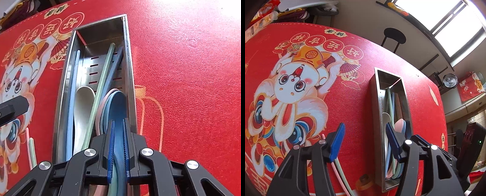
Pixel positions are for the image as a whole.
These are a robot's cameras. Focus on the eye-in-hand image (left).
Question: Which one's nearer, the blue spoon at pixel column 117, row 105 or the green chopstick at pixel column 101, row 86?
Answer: the blue spoon

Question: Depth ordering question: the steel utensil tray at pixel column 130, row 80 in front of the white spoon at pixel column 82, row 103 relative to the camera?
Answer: yep

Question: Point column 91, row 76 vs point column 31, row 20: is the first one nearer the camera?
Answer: yep

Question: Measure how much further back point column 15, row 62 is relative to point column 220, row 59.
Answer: about 14.4 centimeters

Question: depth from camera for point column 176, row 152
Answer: about 14.7 centimeters

